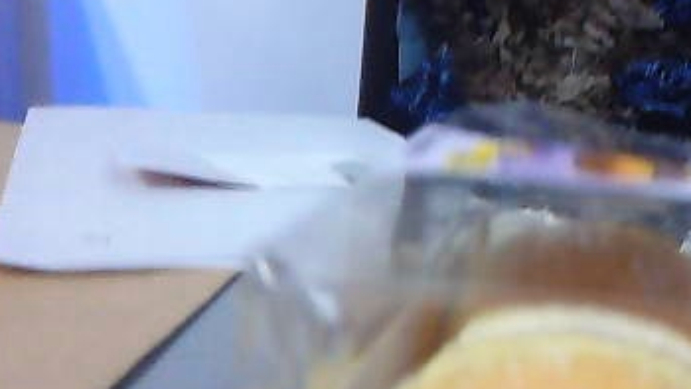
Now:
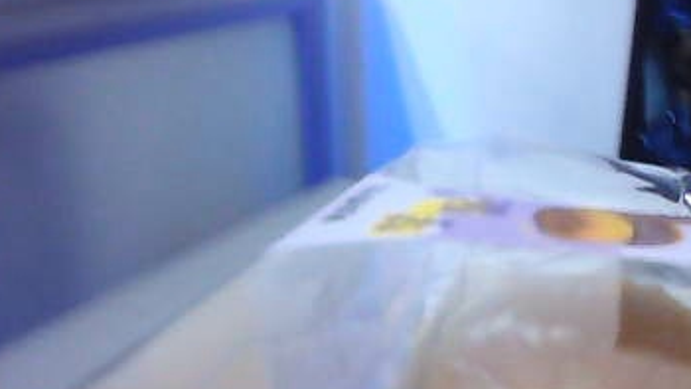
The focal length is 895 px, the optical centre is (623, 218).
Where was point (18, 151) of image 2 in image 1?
out of view
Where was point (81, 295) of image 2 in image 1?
out of view
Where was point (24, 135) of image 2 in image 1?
out of view
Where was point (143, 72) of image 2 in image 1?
out of view
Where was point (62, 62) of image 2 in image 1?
out of view
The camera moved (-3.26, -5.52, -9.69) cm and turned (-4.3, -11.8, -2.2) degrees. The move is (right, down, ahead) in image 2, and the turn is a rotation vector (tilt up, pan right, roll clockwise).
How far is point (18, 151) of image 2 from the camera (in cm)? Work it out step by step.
Match in image 1: out of view, so can't triangulate
Estimated depth ≈ 48.4 cm
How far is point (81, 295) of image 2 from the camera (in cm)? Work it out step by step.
Match in image 1: out of view, so can't triangulate
Estimated depth ≈ 54.5 cm
